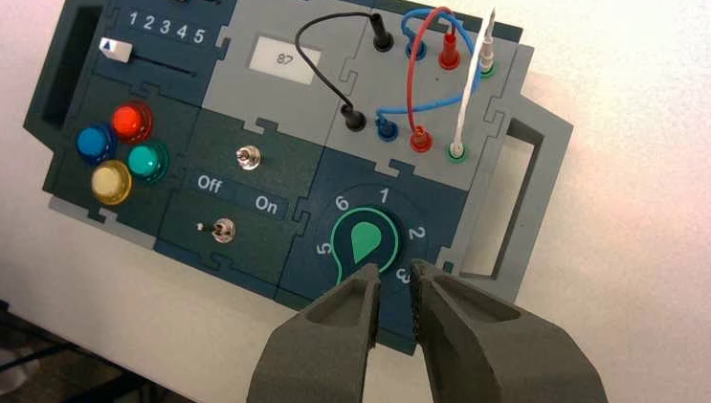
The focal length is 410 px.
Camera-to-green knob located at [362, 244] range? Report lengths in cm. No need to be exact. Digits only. 25
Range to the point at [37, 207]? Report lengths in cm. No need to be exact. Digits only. 43
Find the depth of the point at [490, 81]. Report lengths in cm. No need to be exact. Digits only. 26
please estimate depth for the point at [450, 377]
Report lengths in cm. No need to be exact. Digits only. 10
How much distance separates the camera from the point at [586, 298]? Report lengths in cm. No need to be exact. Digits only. 29
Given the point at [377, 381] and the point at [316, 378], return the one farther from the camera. point at [377, 381]
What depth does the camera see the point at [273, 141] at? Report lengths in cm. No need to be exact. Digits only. 29
